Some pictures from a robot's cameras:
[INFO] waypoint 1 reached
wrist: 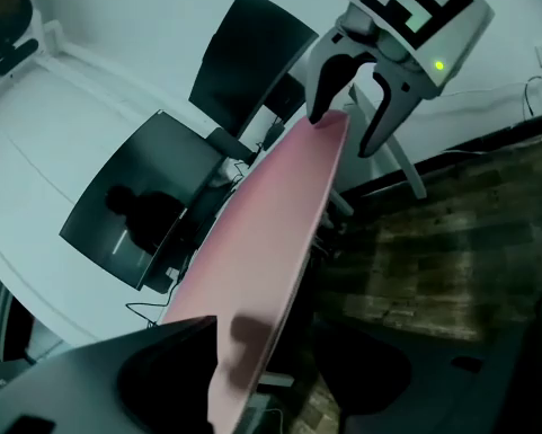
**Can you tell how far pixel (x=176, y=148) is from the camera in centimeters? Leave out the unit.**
59.3

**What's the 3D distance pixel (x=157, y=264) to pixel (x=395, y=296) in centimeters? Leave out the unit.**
100.5

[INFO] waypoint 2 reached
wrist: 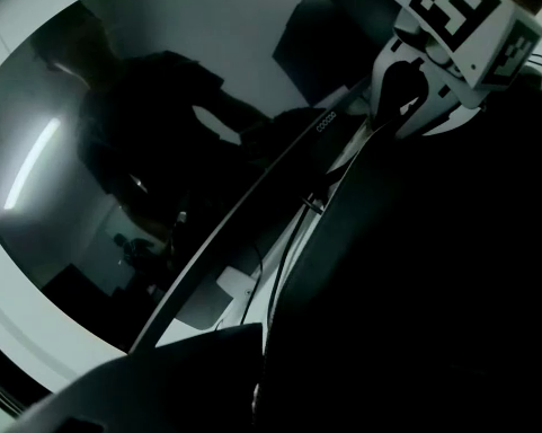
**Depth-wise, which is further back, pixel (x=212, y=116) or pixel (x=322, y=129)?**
pixel (x=322, y=129)

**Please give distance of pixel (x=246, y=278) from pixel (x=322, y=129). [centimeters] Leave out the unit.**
22.8

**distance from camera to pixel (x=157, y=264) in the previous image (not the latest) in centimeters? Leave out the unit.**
56.1

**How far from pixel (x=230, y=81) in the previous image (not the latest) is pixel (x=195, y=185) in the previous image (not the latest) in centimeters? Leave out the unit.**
44.3

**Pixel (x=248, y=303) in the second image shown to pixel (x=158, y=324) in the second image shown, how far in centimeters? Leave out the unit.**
14.6

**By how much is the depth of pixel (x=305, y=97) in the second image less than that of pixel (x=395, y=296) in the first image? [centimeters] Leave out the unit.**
42.4

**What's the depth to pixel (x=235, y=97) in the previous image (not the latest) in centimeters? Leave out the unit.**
62.9

